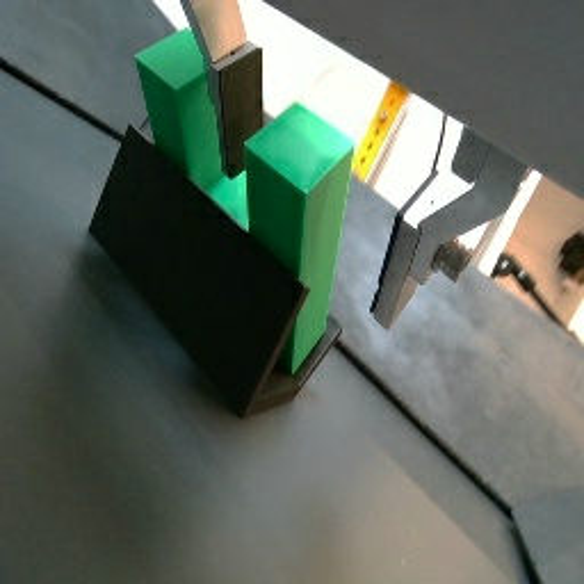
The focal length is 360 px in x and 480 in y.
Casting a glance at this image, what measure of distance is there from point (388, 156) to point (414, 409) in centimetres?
37.5

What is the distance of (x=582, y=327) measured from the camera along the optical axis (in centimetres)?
375.1

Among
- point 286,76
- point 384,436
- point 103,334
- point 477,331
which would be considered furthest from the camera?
point 286,76

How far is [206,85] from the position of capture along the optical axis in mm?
158

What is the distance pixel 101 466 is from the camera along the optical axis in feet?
0.29

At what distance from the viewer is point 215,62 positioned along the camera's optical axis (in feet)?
0.44

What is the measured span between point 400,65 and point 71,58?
0.48m

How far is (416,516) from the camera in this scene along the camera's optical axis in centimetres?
18.5

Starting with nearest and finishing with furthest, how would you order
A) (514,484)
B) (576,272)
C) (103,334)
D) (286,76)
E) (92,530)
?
(92,530) < (103,334) < (514,484) < (286,76) < (576,272)

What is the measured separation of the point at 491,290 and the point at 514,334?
0.156ft

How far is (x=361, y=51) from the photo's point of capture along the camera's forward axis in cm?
7.5

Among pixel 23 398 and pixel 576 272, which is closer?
pixel 23 398

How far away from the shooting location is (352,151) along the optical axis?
0.437ft

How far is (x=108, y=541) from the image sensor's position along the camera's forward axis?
0.07 m

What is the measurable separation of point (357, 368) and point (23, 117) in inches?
13.17

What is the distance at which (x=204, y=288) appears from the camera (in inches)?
6.25

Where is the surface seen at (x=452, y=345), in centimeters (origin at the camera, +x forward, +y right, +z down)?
(38.0, 17.9, 4.1)

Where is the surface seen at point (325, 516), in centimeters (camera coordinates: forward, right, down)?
(13.3, 1.5, 6.3)

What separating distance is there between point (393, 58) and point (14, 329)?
11.5 centimetres

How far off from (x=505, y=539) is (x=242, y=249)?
249mm

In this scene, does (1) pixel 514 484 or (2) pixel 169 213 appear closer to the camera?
(2) pixel 169 213

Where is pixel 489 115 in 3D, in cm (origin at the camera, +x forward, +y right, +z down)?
(6.3, 3.6, -2.4)
